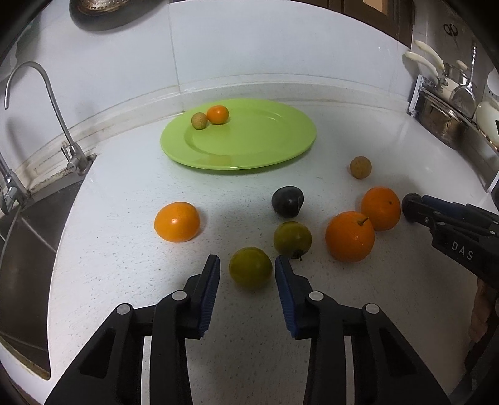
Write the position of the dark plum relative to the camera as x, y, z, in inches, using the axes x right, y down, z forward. (1.3, -0.3, 6.0)
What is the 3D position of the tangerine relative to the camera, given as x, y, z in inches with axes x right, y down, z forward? (-2.0, 0.3, 5.4)
